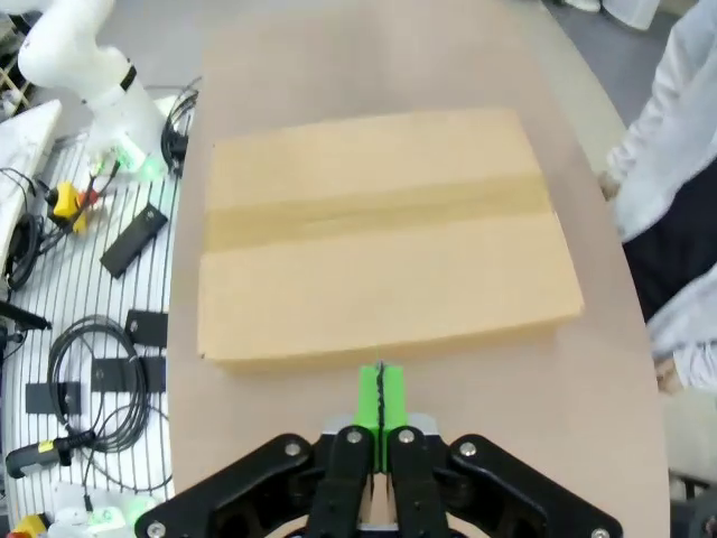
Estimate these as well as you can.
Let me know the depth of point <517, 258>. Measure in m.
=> 0.352 meters
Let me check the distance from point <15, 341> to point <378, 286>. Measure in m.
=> 0.689 meters
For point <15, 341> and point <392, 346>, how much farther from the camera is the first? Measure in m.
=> 0.198 meters
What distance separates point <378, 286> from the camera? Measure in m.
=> 0.349 meters
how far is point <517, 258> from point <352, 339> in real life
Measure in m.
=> 0.168 meters
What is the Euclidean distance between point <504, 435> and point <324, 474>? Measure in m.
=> 0.355 meters
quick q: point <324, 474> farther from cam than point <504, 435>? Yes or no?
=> no
